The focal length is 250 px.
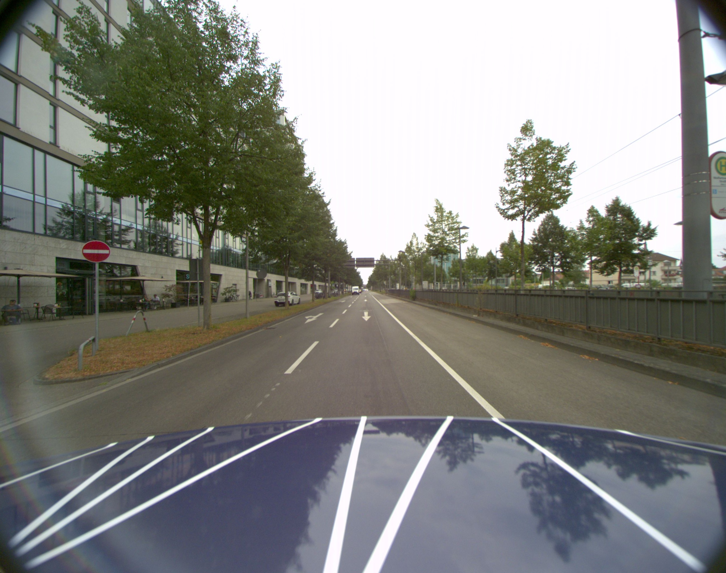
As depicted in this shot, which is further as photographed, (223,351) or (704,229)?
(223,351)

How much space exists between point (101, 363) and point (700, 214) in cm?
1243

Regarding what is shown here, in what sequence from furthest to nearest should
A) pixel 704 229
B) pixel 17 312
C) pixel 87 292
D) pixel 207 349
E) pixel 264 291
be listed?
pixel 264 291
pixel 87 292
pixel 17 312
pixel 207 349
pixel 704 229

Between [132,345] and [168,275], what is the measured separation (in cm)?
2031

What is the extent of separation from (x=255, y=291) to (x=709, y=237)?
154ft

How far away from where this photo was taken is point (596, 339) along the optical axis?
572cm

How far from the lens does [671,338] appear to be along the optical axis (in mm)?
4359

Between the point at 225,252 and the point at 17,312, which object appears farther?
the point at 225,252

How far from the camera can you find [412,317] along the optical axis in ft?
45.8

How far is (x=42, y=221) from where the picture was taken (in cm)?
1548

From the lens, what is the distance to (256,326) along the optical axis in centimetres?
1124

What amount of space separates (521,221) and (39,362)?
14923 mm

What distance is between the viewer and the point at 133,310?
68.7ft

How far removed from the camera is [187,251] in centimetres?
2749

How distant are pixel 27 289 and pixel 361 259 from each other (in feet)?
116

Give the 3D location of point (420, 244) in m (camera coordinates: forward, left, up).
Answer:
(28.98, -6.40, 5.10)

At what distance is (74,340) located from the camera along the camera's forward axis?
9.85 metres

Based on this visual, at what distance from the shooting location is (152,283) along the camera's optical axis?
893 inches

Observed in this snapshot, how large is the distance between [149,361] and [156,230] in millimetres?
23311

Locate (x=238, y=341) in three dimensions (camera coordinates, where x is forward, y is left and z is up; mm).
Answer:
(8866, 4379, -1821)

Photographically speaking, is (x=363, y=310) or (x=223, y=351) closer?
(x=223, y=351)

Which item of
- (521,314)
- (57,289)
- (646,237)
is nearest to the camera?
(521,314)

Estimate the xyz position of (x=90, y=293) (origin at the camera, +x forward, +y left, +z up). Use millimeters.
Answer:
(16603, 17875, -269)
